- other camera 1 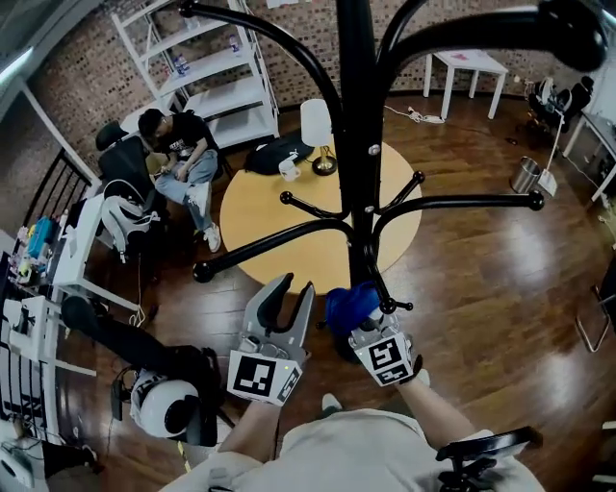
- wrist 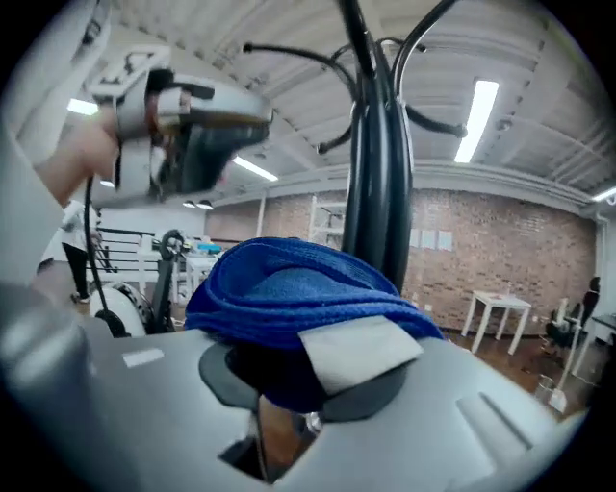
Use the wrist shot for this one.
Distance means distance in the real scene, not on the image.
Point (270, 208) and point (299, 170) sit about 1.3 m from each other.
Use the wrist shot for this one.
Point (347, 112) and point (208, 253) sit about 2.9 m from each other.
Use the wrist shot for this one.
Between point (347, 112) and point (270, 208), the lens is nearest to point (347, 112).
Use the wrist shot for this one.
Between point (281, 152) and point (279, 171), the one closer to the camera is point (281, 152).
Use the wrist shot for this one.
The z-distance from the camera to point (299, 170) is 3.2 m.
